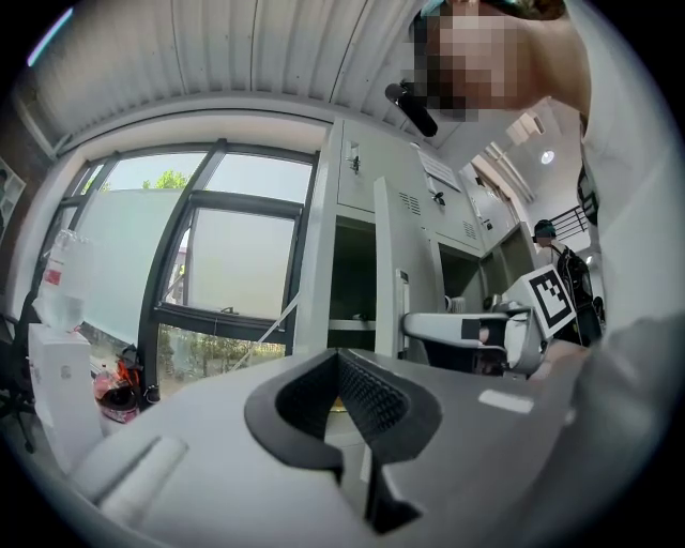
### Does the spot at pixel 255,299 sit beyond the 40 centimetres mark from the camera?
Yes

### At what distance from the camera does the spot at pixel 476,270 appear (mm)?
Approx. 488 millimetres

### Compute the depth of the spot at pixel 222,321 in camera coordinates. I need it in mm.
Approx. 765 millimetres

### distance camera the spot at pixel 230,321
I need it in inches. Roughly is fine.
Approx. 31 inches

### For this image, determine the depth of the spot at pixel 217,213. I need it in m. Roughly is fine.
Approx. 1.02 metres

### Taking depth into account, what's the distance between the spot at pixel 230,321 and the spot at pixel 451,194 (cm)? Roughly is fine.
Approx. 122 centimetres

